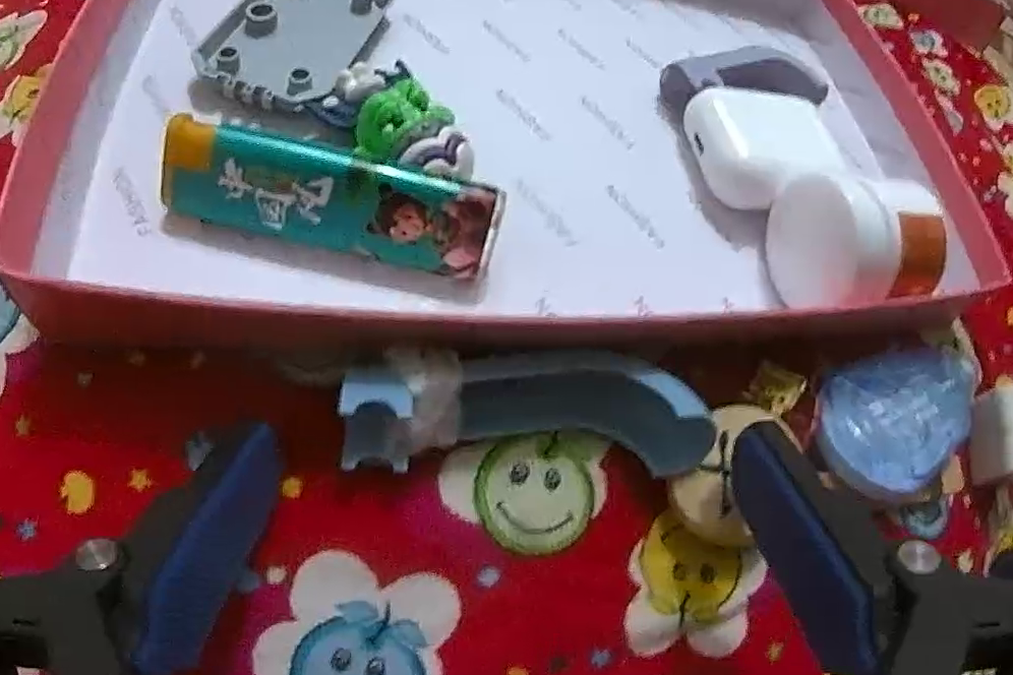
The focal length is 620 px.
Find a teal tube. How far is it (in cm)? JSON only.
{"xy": [336, 199], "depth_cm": 13.5}
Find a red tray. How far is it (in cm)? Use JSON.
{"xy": [426, 318], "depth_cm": 10.8}
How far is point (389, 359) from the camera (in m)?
0.114
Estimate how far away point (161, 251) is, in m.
0.133
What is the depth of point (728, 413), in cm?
12.9
